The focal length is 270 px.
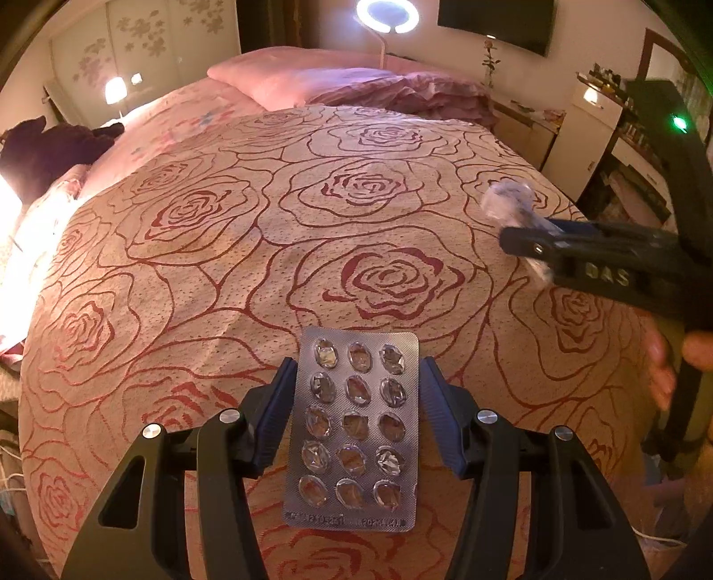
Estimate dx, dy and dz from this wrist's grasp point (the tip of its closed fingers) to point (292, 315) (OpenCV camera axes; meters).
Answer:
(-0.033, -0.025, 0.013)

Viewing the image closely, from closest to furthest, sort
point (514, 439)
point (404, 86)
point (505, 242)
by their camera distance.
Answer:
point (514, 439)
point (505, 242)
point (404, 86)

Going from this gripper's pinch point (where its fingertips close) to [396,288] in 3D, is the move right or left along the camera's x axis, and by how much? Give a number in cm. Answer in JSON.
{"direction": "right", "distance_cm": 2.3}

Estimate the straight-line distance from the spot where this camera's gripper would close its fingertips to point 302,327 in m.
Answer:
0.035

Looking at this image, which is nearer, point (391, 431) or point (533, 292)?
point (391, 431)

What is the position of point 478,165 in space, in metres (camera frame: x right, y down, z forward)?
(0.134, -0.144, 0.254)

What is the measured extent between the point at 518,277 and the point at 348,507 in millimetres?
171

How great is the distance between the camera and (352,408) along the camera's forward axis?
111mm

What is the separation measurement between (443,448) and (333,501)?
5.0 cm

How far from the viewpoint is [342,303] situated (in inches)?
5.88

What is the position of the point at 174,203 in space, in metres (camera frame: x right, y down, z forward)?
(-0.163, -0.085, 0.198)

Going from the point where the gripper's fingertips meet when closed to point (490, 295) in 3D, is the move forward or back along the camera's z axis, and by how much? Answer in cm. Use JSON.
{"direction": "forward", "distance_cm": 2.7}

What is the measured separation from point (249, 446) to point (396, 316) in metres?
0.102

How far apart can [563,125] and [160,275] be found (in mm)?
1725

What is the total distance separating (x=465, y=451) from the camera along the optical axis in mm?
62

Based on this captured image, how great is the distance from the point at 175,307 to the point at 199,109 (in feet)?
3.692

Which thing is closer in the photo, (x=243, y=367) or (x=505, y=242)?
(x=243, y=367)

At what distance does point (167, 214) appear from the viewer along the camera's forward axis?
18.9cm

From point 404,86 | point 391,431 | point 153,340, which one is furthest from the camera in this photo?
point 404,86

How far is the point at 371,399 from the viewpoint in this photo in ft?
0.371

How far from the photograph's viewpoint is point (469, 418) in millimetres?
73

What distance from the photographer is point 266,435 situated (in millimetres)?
71

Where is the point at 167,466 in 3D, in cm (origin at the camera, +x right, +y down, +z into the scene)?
(-5.2, 4.7, 5.2)

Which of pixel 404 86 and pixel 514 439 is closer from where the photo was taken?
pixel 514 439

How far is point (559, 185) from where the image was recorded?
3.862ft

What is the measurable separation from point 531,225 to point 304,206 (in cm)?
16.2

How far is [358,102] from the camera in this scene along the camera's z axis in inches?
21.80
